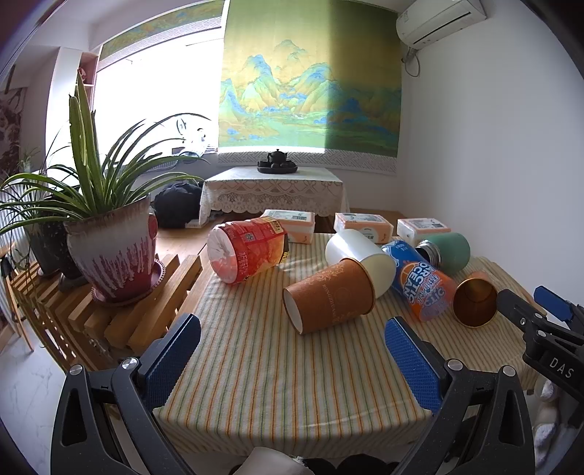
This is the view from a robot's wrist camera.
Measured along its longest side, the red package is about 4 inches.
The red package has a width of 3 inches.
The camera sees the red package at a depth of 11 inches.
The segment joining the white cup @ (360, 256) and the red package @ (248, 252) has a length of 5 inches.
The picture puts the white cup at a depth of 11 inches.
